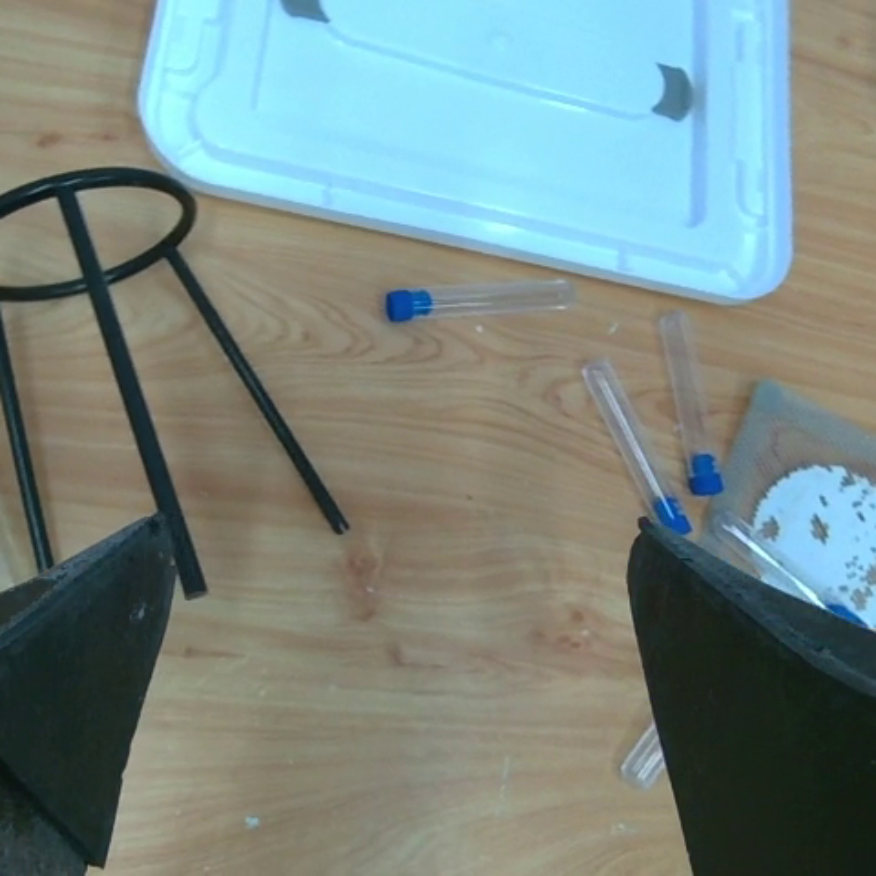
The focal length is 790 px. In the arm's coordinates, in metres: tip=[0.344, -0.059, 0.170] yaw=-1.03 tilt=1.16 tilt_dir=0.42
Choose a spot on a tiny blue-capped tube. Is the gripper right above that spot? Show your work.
Tiny blue-capped tube: at (482, 300)
Spot straight below the gripper: (294, 591)
Error right in the picture ≈ 0.074 m
Error up in the picture ≈ 0.123 m
Picture right, in the arm's axes = (cos(yaw), sin(yaw)) = (cos(-1.03), sin(-1.03)) = (0.515, -0.857)
Picture up, in the arm's axes = (-sin(yaw), cos(yaw)) = (0.857, 0.515)
Move = error right × picture right + error up × picture up = 0.074 × (0.515, -0.857) + 0.123 × (0.857, 0.515) = (0.144, 0.000) m
Goal = tip + move = (0.344, -0.059) + (0.144, 0.000) = (0.488, -0.059) m
Length of the move = √(0.144² + 0.000²) = 0.144 m
Lined up (within 0.02 m)? 0.144 ≥ 0.02, so no
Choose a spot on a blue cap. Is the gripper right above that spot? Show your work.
Blue cap: at (407, 302)
Spot straight below the gripper: (294, 591)
Error right in the picture ≈ 0.039 m
Error up in the picture ≈ 0.116 m
Picture right, in the arm's axes = (cos(yaw), sin(yaw)) = (cos(-1.03), sin(-1.03)) = (0.515, -0.857)
Picture up, in the arm's axes = (-sin(yaw), cos(yaw)) = (0.857, 0.515)
Move = error right × picture right + error up × picture up = 0.039 × (0.515, -0.857) + 0.116 × (0.857, 0.515) = (0.119, 0.026) m
Goal = tip + move = (0.344, -0.059) + (0.119, 0.026) = (0.463, -0.033) m
Length of the move = √(0.119² + 0.026²) = 0.122 m
Lined up (within 0.02 m)? 0.122 ≥ 0.02, so no
